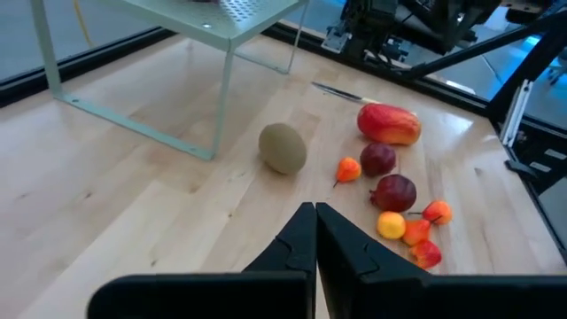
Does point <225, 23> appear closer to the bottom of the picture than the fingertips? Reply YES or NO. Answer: NO
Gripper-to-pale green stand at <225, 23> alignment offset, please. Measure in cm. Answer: 7.1 cm to the left, then 8.8 cm up
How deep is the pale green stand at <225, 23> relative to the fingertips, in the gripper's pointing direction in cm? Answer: 21.7 cm
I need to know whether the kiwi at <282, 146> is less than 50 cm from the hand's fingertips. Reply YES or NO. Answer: YES
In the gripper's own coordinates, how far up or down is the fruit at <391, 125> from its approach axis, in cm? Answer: 4.2 cm down
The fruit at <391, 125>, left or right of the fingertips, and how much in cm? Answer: 15.2 cm to the right
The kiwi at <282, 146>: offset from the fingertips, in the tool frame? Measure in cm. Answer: 1.5 cm to the left, then 4.5 cm down, then 23.5 cm forward
